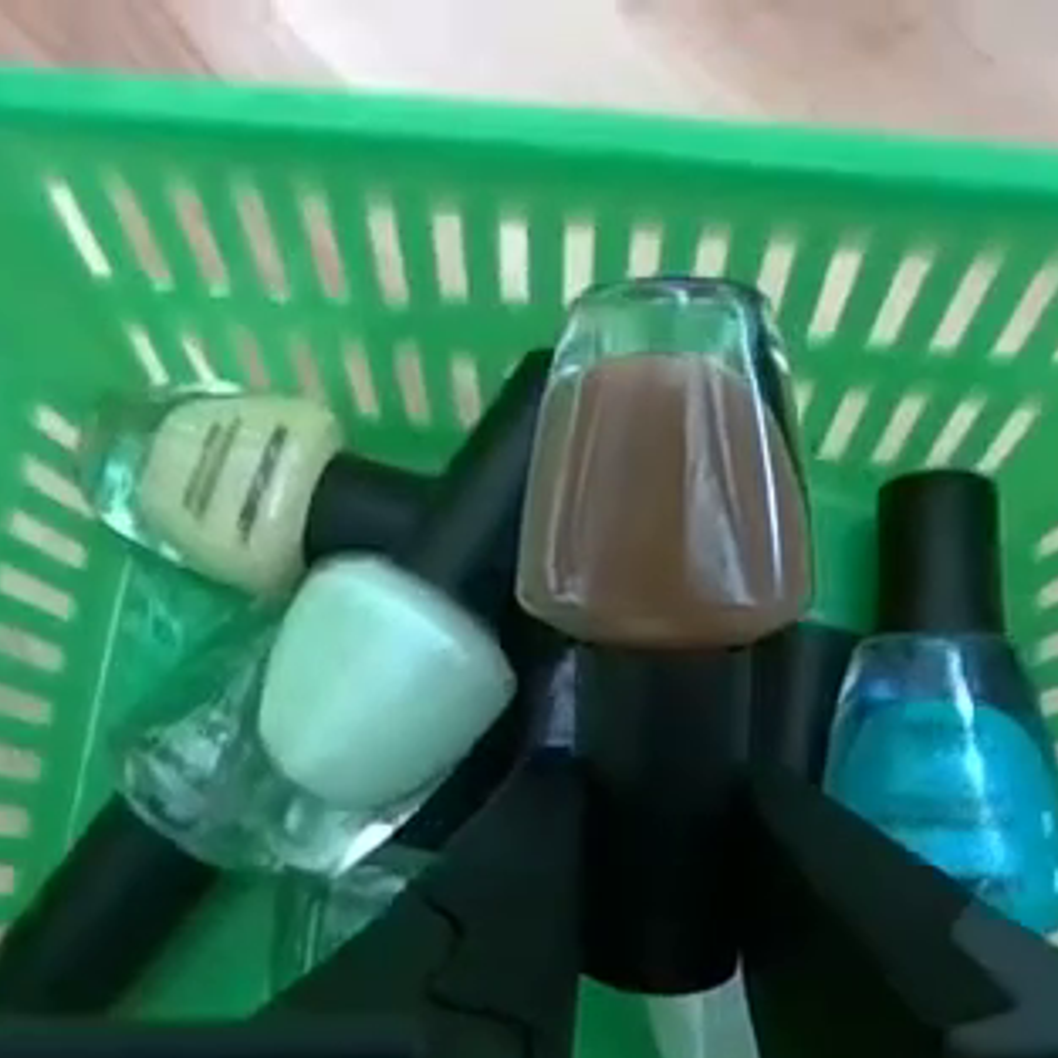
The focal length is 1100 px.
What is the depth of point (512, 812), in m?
0.09
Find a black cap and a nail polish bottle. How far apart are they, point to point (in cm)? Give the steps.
Black cap: at (941, 596), depth ≈ 13.5 cm
Nail polish bottle: at (941, 765), depth ≈ 12.3 cm
Difference across the image ≈ 2.0 cm
Depth difference = 13.5 - 12.3 = 1.2 cm
Total distance = sqrt(difference across the image^2 + depth difference^2) = sqrt(2.0^2 + 1.2^2) = 2.3 cm
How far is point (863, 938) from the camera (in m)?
0.07
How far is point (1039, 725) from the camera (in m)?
0.13
